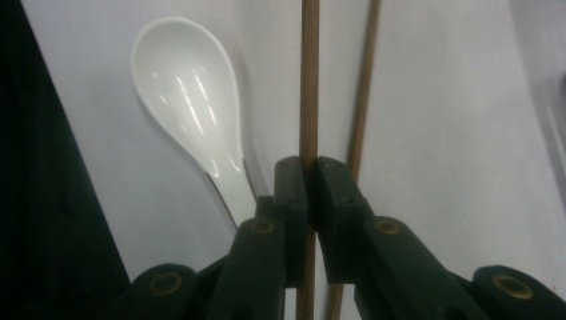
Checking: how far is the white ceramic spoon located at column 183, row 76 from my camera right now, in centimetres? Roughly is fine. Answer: ~13 centimetres
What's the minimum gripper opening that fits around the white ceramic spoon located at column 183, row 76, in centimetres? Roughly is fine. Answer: ~3 centimetres
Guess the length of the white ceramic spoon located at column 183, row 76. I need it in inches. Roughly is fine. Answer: ~3 inches
